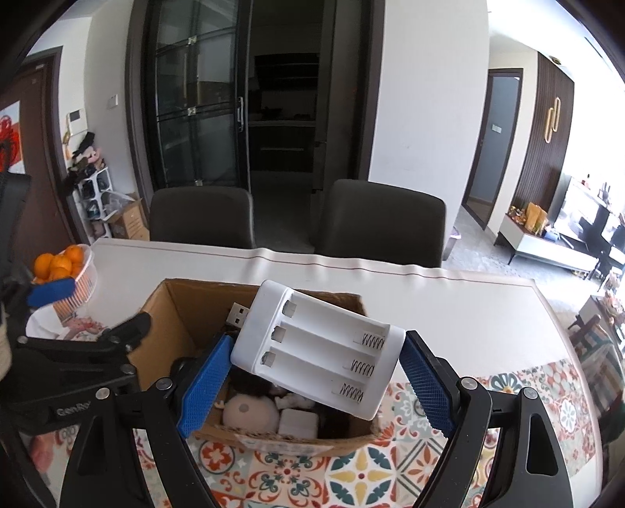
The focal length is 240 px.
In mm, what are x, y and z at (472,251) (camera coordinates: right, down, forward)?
(1548, -180, 2029)

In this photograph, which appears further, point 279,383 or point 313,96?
point 313,96

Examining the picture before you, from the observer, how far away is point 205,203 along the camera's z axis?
58.3 cm

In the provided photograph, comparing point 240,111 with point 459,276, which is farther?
point 240,111

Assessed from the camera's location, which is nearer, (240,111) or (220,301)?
(220,301)

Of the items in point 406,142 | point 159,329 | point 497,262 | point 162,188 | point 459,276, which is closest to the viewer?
point 159,329

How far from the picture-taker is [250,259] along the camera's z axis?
1.746 ft

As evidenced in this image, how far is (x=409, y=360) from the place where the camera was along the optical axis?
0.10 meters

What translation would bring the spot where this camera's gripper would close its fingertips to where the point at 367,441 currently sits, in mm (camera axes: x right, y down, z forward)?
(35, 86, 8)

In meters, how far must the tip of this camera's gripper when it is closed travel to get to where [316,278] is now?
0.37

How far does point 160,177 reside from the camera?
1.39 m

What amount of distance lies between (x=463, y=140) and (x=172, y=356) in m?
1.50

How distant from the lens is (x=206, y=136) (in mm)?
1218

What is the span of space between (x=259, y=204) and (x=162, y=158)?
118.2cm

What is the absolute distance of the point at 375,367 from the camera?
0.10 meters

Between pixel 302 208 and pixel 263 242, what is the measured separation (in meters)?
0.68

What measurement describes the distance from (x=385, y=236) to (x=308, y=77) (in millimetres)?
2928

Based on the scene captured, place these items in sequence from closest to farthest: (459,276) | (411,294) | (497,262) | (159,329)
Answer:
(159,329), (411,294), (459,276), (497,262)

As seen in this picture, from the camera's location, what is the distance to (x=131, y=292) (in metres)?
0.42

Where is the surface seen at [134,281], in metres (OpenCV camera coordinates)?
(-0.428, 0.029, 0.450)

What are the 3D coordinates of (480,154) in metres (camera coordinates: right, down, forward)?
(2.363, -1.644, 2.585)

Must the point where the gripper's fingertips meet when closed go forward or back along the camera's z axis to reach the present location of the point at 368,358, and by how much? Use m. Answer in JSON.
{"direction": "back", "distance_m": 0.025}

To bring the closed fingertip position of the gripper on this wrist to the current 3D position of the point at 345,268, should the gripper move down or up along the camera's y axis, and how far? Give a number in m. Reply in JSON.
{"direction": "up", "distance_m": 0.038}

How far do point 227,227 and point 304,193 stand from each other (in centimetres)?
218.0

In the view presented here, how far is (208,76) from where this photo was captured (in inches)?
38.09

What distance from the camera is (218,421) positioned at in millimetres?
252

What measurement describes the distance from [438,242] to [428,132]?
0.76 meters
